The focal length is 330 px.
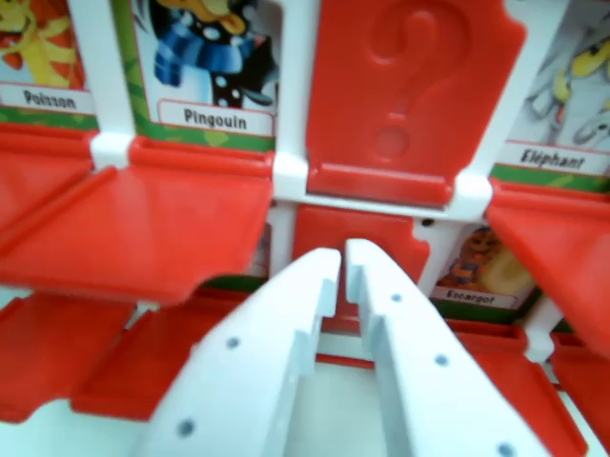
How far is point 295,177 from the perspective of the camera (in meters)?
0.056

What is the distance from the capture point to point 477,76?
4.6 cm

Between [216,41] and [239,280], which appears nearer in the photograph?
[216,41]

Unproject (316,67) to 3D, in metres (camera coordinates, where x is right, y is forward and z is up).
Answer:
(0.001, 0.048, 0.022)

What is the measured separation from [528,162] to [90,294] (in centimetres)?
7.0

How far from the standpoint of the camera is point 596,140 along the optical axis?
57 millimetres

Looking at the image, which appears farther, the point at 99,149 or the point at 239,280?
the point at 239,280

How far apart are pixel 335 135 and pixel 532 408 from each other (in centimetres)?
6.7

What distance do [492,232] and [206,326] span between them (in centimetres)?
6.7

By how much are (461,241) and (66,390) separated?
0.084 meters

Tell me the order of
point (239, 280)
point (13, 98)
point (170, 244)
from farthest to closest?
point (239, 280)
point (13, 98)
point (170, 244)

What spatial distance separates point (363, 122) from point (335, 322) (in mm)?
49

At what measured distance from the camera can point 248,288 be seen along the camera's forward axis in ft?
0.281

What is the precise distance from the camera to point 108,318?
0.249 feet

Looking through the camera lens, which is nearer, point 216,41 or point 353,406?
point 216,41

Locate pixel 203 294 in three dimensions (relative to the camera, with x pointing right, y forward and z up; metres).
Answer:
(-0.026, 0.083, -0.019)

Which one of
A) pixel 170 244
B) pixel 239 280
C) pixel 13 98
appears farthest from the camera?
pixel 239 280

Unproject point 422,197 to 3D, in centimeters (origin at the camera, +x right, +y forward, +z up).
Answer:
(1.9, 5.6, 0.4)

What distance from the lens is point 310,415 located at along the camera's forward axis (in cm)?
9.5

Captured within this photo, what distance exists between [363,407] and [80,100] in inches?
4.00

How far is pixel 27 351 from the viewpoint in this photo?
67 mm

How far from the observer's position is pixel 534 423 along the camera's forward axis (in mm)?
63

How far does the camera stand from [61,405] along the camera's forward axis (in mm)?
95
